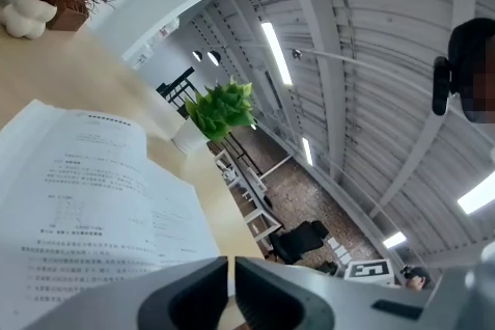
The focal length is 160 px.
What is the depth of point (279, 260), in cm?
224.7
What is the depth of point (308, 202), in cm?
412.2
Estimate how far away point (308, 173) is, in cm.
433.8
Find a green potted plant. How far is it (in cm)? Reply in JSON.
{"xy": [219, 111], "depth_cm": 45.3}
